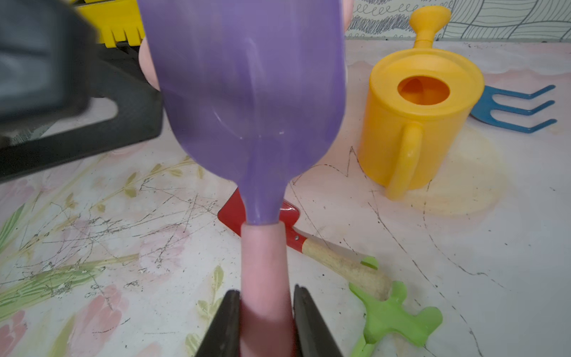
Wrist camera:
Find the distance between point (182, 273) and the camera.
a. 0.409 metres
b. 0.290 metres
b.
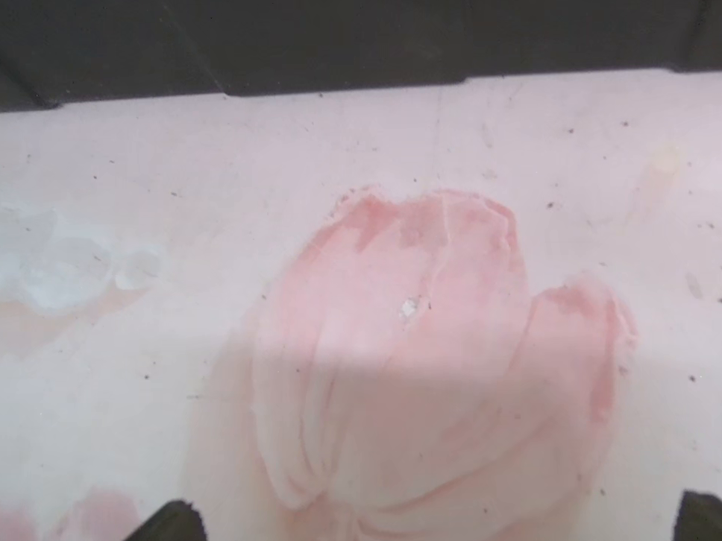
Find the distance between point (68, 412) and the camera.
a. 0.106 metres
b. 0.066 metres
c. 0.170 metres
c.
